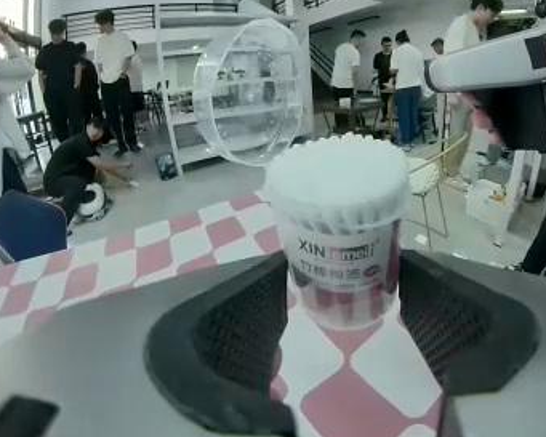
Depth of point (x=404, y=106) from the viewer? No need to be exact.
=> 8 ft.
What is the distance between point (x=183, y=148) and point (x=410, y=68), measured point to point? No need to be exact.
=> 10 ft.
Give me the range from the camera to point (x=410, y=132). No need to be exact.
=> 8 ft.
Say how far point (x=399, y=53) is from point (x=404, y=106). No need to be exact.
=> 2 ft.
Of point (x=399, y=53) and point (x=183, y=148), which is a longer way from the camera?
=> Point (x=183, y=148).
